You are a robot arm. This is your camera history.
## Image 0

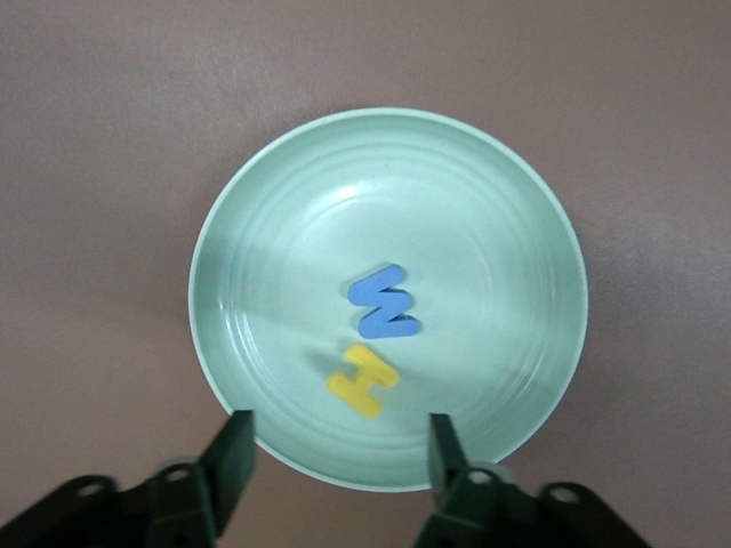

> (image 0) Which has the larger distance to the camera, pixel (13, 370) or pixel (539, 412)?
pixel (13, 370)
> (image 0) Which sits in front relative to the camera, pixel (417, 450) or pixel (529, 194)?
pixel (529, 194)
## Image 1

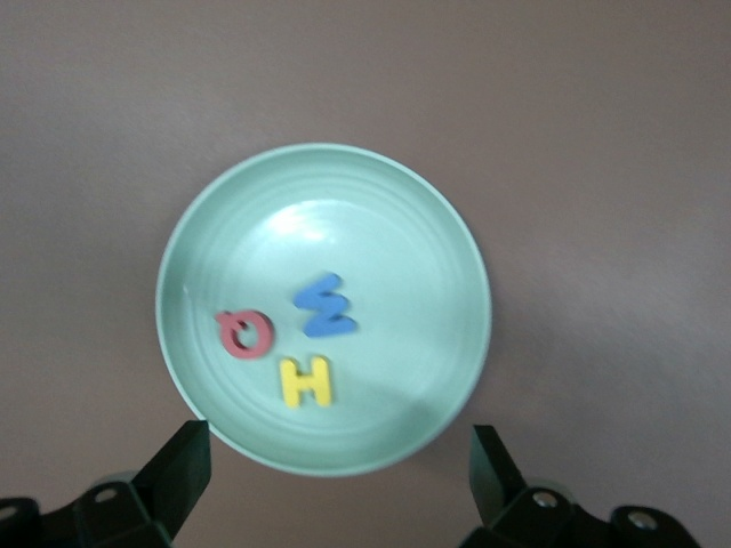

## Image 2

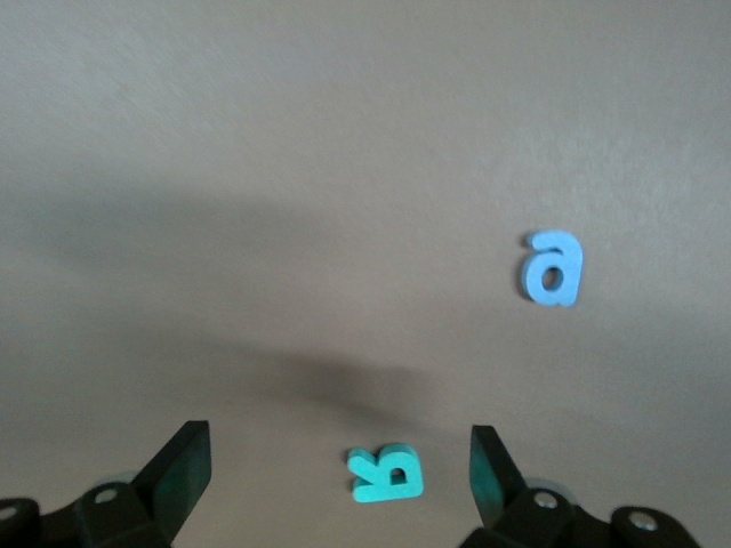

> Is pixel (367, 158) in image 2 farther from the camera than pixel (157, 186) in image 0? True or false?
false
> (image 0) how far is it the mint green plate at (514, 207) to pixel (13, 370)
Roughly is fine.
310mm
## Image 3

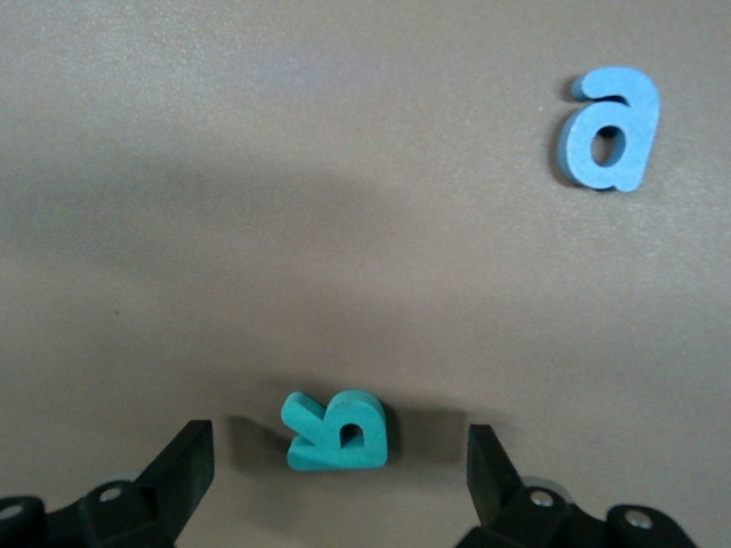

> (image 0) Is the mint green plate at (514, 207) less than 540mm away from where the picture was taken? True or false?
true
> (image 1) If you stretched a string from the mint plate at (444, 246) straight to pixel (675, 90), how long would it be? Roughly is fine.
173mm
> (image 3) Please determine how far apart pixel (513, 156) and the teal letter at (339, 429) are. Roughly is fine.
101mm
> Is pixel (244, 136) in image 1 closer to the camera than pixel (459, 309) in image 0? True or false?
false
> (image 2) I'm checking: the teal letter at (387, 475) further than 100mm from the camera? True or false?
true
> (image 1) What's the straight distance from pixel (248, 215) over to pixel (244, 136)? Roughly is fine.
52mm
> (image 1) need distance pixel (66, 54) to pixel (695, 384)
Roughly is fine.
458mm
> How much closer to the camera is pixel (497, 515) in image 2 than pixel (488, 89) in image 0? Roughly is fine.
105mm
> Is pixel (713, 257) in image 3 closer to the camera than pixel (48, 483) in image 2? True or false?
true
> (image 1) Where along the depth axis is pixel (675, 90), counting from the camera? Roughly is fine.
271mm
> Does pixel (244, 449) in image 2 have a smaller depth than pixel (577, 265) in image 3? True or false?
false
